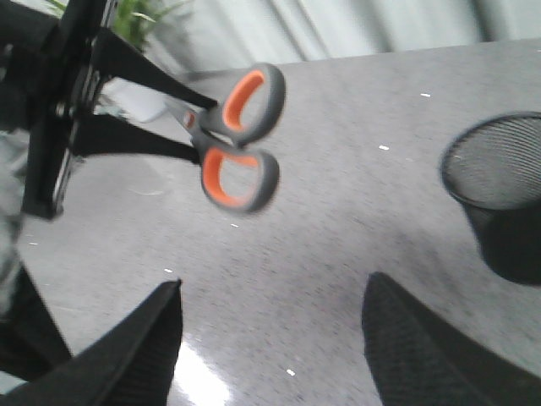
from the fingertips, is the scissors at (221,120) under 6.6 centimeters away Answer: no
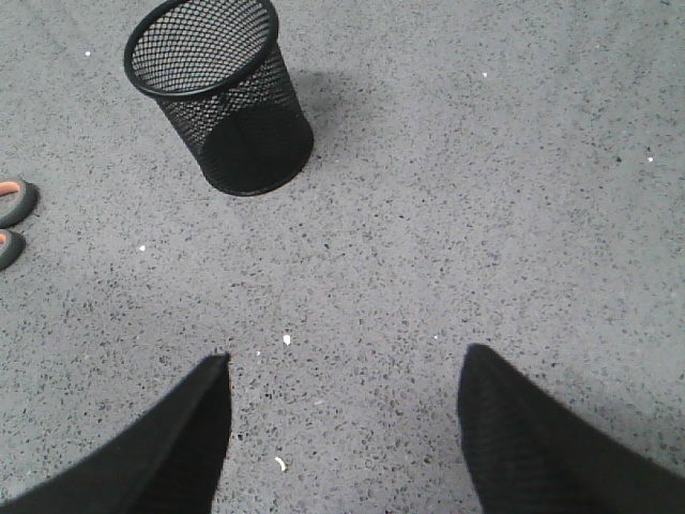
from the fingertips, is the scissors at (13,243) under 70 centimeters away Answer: yes
